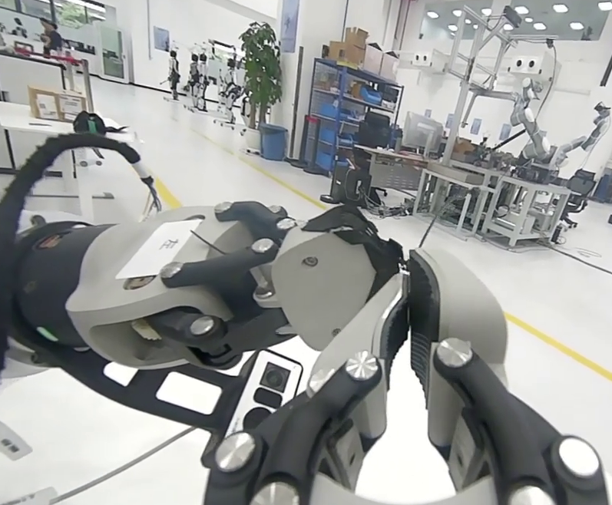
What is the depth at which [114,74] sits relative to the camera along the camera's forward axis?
7.26 metres

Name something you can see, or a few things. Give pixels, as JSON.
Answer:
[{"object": "thin black zip tie", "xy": [424, 237]}]

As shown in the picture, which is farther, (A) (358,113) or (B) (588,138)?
(A) (358,113)

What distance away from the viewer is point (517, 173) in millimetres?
3657

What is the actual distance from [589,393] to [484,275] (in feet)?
4.81

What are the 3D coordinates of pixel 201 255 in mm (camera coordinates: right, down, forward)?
(-39, 2, 157)

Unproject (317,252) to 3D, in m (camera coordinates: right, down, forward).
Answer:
(0.006, 0.000, 0.127)

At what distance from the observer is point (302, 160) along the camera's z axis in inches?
207.98

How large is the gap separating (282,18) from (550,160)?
391.1cm

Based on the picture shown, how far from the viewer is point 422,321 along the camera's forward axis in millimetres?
103

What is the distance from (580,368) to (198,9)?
8056mm

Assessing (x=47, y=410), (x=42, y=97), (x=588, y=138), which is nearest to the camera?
(x=47, y=410)

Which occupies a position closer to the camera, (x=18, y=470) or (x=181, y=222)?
(x=181, y=222)

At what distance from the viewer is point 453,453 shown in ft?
0.26

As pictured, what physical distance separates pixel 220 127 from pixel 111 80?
6.206 feet

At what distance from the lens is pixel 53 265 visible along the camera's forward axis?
7.02 inches

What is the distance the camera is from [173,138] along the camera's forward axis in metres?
5.54

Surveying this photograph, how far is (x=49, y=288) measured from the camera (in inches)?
6.89
